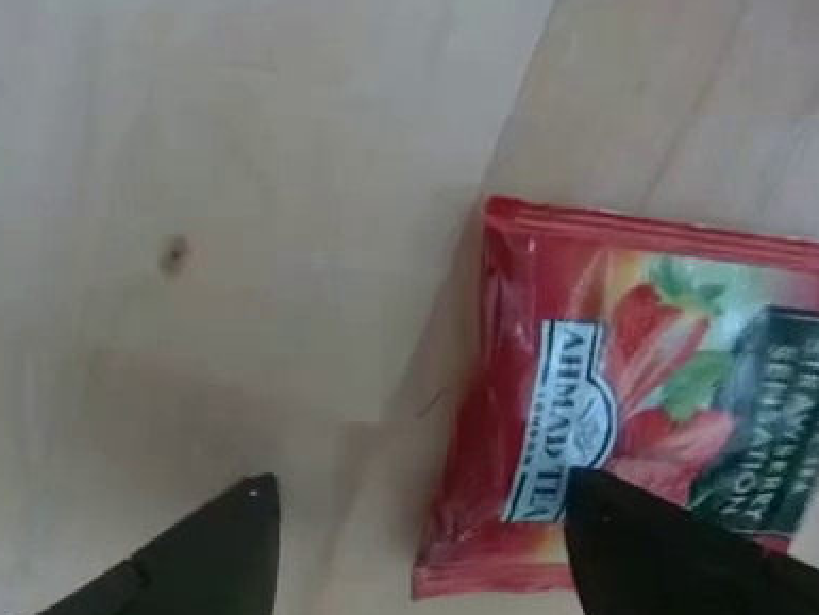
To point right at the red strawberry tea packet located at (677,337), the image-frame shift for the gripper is up.
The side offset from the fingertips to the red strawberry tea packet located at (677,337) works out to 3.4 cm to the right.
